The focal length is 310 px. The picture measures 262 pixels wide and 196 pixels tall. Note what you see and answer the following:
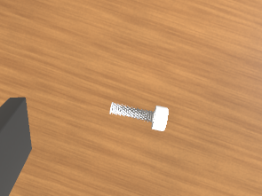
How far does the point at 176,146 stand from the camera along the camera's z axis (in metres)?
0.132

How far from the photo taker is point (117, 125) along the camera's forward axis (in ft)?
0.432

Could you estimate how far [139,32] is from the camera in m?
0.124

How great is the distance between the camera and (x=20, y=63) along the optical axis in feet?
0.422

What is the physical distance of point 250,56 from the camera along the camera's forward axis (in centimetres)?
12.4

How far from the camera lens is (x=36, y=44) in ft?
0.417

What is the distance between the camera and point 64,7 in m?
0.124

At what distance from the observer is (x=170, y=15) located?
4.83 inches
